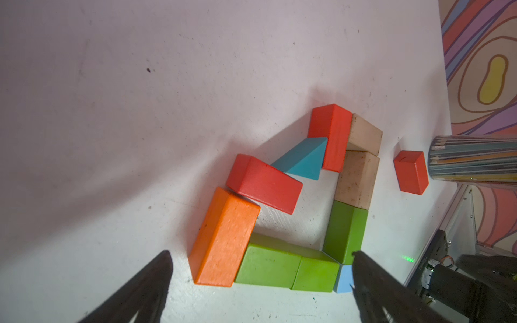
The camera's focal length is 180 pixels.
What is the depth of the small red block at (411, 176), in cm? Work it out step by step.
True size ~ 6.6 cm
Edges: (407, 150), (415, 193)
Size in the image = sqrt((415 - 407)**2 + (193 - 150)**2) = 44 px
Depth = focal length * true size / size in the image = 180 * 6.6 / 44 = 27.0 cm
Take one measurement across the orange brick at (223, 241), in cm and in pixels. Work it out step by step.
True size ~ 3.9 cm
Edges: (199, 232), (245, 250)
Size in the image = sqrt((245 - 199)**2 + (250 - 232)**2) = 49 px
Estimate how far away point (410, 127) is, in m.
0.31
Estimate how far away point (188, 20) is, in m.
0.13
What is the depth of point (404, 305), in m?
0.06
